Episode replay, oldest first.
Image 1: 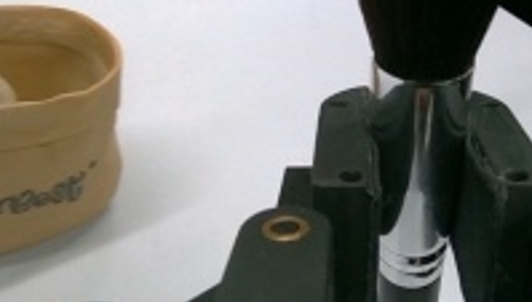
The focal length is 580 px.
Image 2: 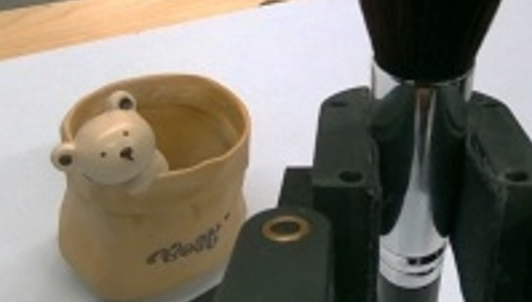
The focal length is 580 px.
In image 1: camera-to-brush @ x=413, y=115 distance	3.2 in
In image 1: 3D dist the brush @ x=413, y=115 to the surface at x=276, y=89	11.8 in
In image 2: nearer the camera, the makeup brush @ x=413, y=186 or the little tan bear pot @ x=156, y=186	the makeup brush
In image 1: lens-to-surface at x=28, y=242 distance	9.9 in
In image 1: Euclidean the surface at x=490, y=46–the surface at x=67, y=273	15.1 in
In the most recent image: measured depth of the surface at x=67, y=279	11.3 in
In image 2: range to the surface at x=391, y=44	3.0 in
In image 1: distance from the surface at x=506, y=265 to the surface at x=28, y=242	8.6 in
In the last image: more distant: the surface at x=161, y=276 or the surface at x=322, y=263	the surface at x=161, y=276
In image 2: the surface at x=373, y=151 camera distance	3.3 in
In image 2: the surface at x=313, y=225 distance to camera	2.8 in
